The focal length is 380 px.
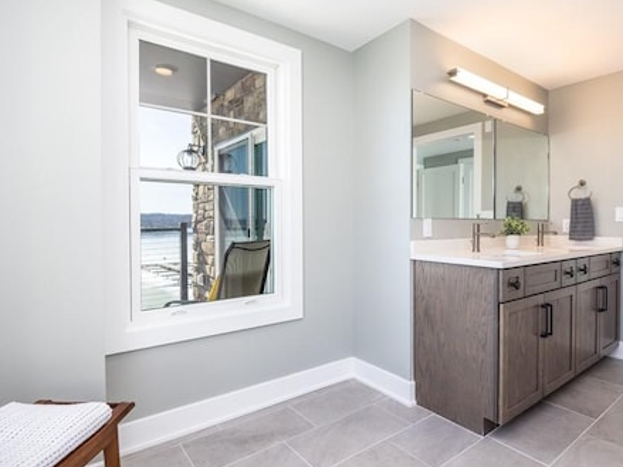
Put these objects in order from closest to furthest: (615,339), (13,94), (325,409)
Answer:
(13,94)
(325,409)
(615,339)

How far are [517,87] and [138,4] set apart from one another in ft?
8.85

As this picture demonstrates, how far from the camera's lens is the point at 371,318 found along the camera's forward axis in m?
2.53

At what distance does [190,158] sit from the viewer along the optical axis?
2.15 m

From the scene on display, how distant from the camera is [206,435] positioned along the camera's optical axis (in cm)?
203

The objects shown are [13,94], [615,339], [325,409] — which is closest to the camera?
[13,94]

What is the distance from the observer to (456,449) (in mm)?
1764

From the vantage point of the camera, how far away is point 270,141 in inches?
94.2

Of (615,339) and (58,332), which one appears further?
(615,339)

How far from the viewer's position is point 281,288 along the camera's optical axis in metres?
2.43

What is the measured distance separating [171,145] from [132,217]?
0.45m

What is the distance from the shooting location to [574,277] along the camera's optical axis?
224 centimetres

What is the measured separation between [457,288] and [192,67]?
1.91 meters

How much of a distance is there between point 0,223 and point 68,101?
0.51 meters

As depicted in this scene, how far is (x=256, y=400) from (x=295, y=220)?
110 cm

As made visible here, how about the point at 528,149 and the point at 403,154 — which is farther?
the point at 528,149

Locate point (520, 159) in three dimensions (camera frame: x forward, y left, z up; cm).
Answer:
(295, -174, 61)

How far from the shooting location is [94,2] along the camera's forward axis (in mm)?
1581

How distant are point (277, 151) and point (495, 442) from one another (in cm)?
202

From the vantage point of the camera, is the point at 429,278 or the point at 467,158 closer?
the point at 429,278

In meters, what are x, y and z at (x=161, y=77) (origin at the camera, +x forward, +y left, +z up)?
(2.10, 0.79, 0.84)

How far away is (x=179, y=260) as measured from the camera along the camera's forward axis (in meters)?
2.19

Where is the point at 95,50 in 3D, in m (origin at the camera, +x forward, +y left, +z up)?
(1.59, 0.85, 0.73)
